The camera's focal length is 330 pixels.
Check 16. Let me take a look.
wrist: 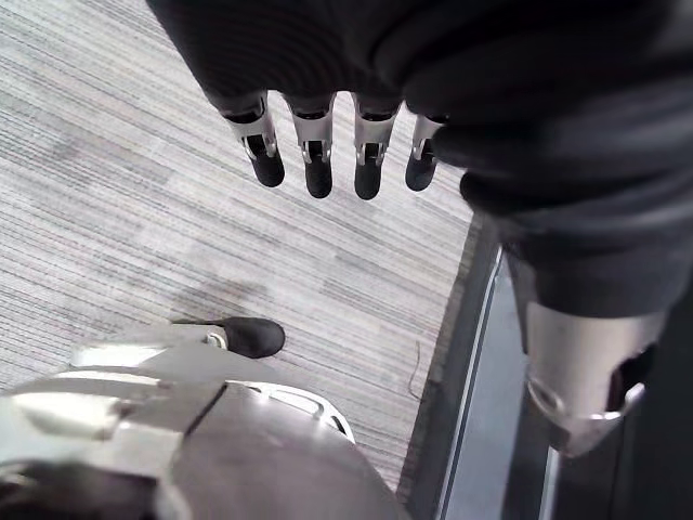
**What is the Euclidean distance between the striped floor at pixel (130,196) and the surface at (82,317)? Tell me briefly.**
19.8 centimetres or so.

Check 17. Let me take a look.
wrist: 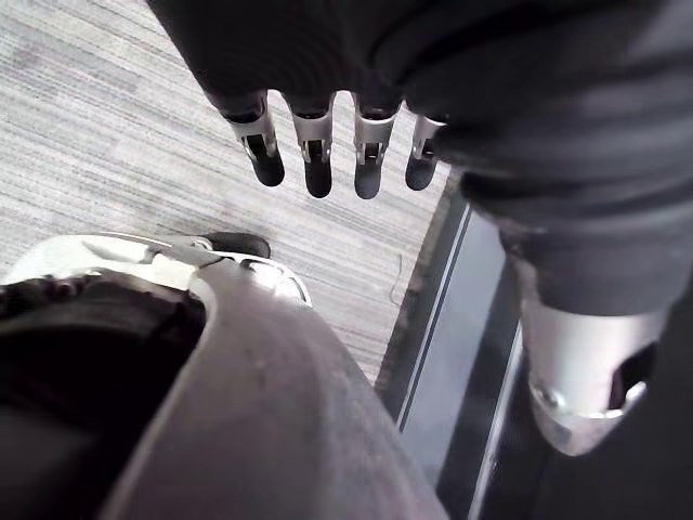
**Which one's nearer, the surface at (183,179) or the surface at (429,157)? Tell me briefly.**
It's the surface at (429,157).

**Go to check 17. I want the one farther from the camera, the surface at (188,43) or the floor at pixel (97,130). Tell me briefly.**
That's the floor at pixel (97,130).

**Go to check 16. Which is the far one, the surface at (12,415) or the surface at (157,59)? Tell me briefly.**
My answer is the surface at (157,59).

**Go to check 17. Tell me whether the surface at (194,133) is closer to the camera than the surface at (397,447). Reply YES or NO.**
NO

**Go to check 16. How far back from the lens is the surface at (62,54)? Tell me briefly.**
52.9 centimetres or so.

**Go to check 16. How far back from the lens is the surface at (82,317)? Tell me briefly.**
Estimated at 48.5 centimetres.

